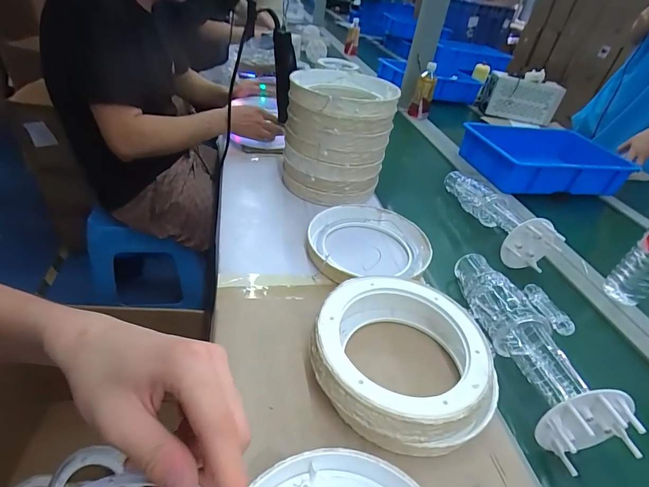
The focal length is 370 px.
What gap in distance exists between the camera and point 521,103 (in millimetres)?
1424

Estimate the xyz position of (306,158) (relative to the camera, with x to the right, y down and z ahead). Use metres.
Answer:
(-0.036, -0.168, 0.723)

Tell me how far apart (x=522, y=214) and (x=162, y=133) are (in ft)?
2.68

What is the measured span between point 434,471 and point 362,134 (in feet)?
1.77

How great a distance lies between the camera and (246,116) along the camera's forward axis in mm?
863

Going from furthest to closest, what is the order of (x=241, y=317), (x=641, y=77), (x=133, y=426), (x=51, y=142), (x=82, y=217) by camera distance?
(x=82, y=217) > (x=51, y=142) > (x=641, y=77) > (x=241, y=317) > (x=133, y=426)

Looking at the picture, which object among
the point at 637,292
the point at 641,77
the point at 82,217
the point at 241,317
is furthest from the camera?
the point at 82,217

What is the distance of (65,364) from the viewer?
0.706ft

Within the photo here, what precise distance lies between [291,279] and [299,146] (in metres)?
0.29

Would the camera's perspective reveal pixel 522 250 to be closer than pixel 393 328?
No

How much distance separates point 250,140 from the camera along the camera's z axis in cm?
92.5

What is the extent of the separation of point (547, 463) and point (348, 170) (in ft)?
1.77

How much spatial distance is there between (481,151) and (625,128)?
64.1 centimetres

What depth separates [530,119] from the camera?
4.850 ft

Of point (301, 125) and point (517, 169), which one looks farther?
point (517, 169)

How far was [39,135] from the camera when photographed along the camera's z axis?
1.43 m

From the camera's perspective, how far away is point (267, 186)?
846mm

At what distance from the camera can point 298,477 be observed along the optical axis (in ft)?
1.15

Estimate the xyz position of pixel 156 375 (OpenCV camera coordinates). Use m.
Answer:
(-0.089, 0.070, 0.196)

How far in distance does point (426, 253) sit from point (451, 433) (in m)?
0.33

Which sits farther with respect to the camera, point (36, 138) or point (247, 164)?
point (36, 138)

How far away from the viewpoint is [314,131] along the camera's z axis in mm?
690

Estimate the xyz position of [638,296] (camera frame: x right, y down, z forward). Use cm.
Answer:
(55.0, 9.2, 64.4)
